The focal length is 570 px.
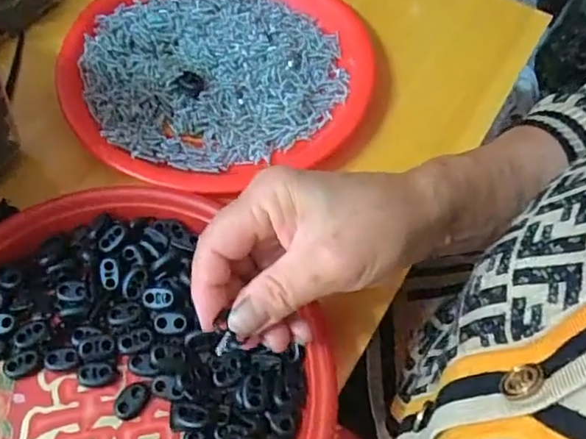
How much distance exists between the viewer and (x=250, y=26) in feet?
1.460

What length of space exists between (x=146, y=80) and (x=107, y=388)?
0.218 meters

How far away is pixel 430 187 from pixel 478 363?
0.083 metres

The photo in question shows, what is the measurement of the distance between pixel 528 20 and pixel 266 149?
277 millimetres

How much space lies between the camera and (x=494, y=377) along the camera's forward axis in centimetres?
22.8

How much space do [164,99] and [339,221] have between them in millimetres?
218

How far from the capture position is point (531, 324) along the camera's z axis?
22.5 cm

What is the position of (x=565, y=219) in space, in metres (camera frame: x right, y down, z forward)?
(0.111, 0.000, 0.239)

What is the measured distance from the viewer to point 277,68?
1.402ft

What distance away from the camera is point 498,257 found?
10.04 inches

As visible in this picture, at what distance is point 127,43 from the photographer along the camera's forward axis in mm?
423

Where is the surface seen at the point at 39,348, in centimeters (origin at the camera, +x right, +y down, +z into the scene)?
(-14.8, 7.5, 32.3)

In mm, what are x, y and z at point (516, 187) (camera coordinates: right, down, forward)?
(121, -18, 314)

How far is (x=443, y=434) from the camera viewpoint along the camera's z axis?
24.5 cm

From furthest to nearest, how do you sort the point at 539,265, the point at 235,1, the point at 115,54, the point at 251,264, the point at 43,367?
the point at 235,1 > the point at 115,54 > the point at 43,367 > the point at 251,264 > the point at 539,265

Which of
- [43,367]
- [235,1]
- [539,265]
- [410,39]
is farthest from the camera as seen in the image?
[410,39]

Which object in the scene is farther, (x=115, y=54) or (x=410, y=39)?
(x=410, y=39)

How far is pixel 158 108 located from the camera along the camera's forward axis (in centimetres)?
40.6

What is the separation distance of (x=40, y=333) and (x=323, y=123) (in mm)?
236

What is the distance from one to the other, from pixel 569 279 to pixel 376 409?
22.5cm

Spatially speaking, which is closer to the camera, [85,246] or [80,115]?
[85,246]

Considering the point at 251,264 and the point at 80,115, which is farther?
the point at 80,115

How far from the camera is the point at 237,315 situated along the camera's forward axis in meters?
0.257
